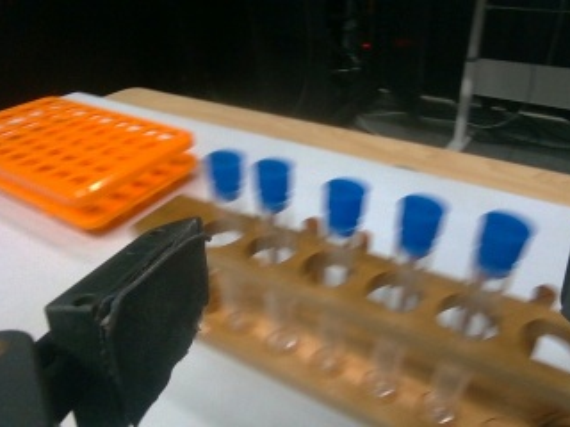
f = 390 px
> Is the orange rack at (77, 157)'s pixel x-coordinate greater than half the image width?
No
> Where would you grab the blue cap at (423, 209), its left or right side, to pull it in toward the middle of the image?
Left
